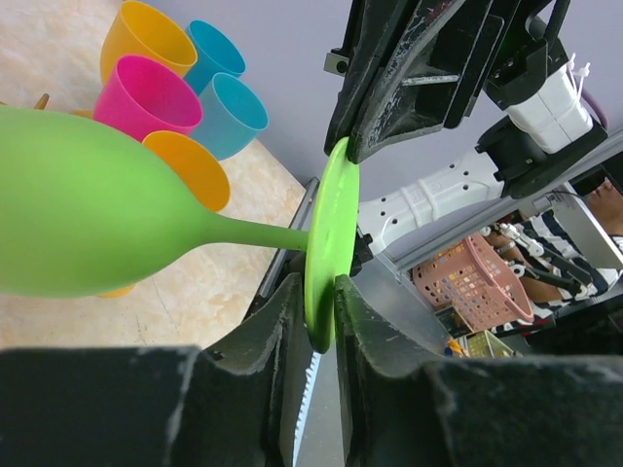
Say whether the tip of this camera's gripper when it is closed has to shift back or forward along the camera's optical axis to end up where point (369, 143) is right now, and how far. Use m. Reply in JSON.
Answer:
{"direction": "back", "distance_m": 0.020}

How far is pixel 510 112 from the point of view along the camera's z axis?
1.194 ft

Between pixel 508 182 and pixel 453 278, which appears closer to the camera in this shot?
pixel 508 182

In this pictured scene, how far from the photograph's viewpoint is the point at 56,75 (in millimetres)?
477

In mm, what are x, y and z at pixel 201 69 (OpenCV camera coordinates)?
(-137, -196, 450)

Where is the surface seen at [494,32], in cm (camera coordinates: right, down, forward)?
(7.5, -8.5, 15.9)

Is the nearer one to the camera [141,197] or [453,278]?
[141,197]

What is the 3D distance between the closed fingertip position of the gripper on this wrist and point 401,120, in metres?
0.08

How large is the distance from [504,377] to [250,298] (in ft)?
1.67

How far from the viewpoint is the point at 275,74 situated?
73.9 cm

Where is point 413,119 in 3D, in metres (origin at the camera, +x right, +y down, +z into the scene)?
(0.043, -0.052, 0.170)

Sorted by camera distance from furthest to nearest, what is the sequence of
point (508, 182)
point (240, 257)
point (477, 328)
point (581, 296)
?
point (581, 296) > point (477, 328) > point (240, 257) > point (508, 182)

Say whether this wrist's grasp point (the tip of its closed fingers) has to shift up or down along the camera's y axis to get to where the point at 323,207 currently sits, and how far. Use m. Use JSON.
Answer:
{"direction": "up", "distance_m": 0.027}

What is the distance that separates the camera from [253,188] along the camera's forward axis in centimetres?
66.7

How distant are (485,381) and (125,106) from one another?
1.144ft

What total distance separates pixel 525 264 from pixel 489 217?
685 millimetres

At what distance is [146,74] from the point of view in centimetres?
35.6

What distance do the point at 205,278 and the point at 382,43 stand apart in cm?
40.9

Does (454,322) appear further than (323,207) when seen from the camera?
Yes

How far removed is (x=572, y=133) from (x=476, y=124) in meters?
0.33

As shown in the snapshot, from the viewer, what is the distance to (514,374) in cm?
3.3

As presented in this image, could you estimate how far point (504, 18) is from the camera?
164 millimetres

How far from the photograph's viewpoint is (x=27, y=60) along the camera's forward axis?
0.46m

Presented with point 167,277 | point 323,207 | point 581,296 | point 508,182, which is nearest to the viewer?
point 323,207

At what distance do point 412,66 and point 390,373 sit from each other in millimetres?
133

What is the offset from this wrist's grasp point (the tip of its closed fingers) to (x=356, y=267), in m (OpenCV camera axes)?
(0.053, 0.025, 0.361)

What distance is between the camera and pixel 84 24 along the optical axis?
1.850 feet
